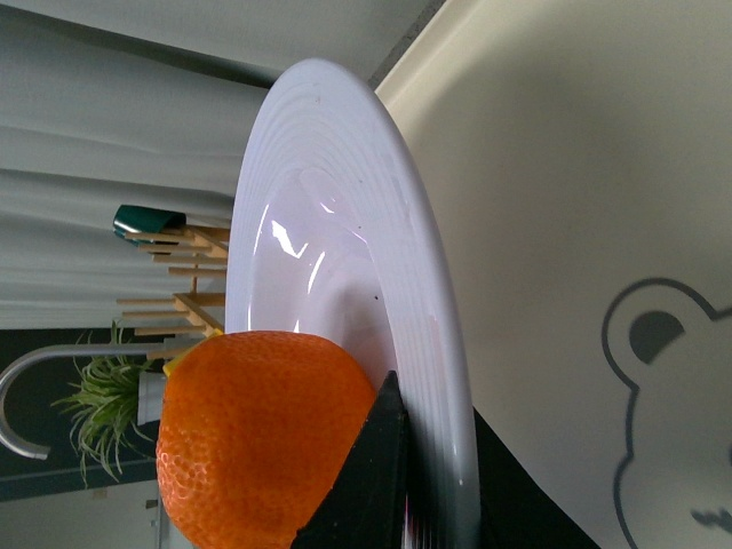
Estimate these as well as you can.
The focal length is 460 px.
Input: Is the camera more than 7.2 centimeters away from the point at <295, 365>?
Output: Yep.
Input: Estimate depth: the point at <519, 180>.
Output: 17.5 centimeters.
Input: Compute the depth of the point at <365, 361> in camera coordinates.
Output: 15.4 centimeters.
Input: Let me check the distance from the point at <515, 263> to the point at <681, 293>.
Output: 6.2 centimeters.
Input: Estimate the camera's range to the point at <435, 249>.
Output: 6.7 centimeters.
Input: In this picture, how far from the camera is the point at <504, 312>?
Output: 18.2 centimeters.
